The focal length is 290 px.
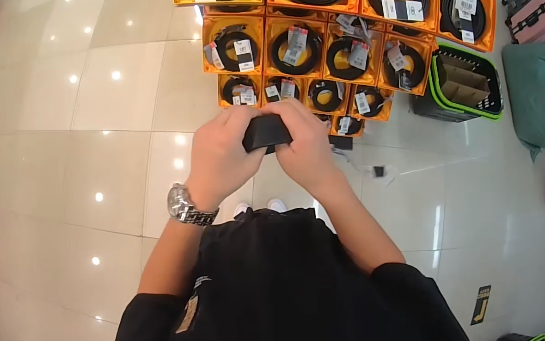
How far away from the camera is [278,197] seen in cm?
149.8

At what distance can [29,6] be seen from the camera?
1.59 metres

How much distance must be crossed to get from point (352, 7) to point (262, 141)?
280mm

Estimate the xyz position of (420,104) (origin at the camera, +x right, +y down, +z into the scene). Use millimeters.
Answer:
(885, -382, 1504)

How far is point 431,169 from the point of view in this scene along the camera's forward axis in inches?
63.39

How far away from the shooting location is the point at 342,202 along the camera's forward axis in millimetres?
368

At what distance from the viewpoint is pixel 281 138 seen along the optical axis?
0.34m

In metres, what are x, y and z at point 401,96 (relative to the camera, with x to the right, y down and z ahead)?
(0.792, -0.440, 1.572)

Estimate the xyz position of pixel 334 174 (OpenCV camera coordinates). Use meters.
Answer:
(0.079, 0.005, 0.360)

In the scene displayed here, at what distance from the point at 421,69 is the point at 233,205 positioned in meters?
1.17

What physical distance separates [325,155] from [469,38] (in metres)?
0.39

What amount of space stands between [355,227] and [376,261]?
6.7cm

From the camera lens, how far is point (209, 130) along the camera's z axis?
319 millimetres

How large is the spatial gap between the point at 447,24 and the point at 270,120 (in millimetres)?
399

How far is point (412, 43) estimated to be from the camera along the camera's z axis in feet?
2.11

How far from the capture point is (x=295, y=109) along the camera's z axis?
331 millimetres

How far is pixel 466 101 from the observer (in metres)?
1.30

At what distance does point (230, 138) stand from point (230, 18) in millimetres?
464
